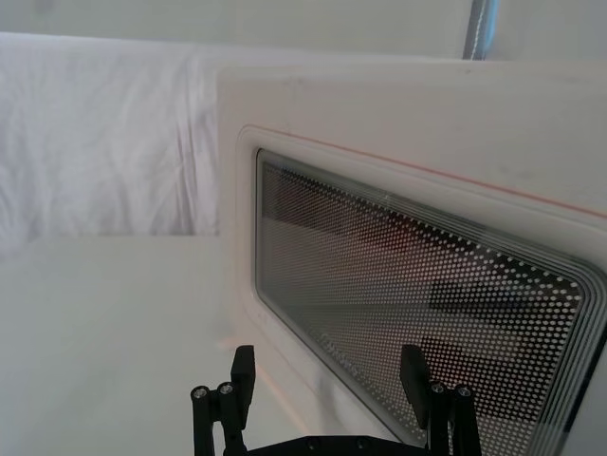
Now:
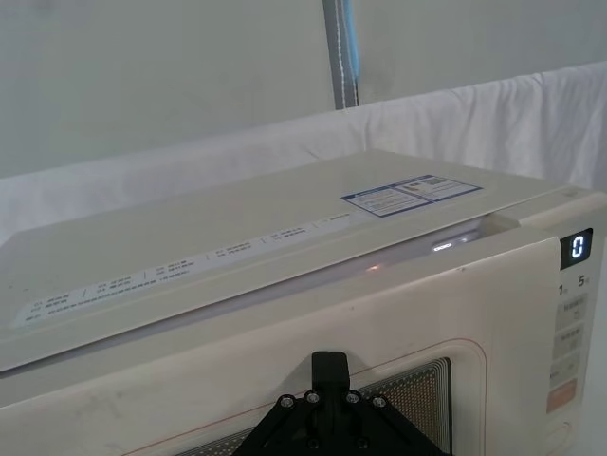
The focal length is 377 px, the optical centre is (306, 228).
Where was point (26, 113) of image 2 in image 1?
[228, 17]
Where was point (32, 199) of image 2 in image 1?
[243, 62]
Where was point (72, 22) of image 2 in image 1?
out of view
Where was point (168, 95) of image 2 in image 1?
[331, 28]
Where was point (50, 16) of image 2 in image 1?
out of view
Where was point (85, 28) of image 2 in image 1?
out of view
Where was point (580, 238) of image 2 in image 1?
out of view
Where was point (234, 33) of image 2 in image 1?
out of view
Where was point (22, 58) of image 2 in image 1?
out of view
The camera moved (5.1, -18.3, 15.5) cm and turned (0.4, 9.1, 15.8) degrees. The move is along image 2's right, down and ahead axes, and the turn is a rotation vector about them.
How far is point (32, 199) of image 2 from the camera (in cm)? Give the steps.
Match in image 1: (243, 62)
Lens distortion: small
With the camera's turn undone = (243, 62) rotated by (-0.4, -9.1, -15.8) degrees = (135, 90)
Disparity in y = 90 - 199 = -109 px
Pixels from centre = 90 - 228 = -138 px
Depth = (focal length * move down - pixels from centre * move ahead) / disparity = (377 * (-18.3) - (-138) * 15.5) / (-109) = (-6899.1 - (-2139)) / (-109) = -4760.1 / (-109) = 43.7 cm
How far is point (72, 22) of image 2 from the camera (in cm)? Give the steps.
Match in image 1: out of view, so can't triangulate
Depth: about 60.2 cm
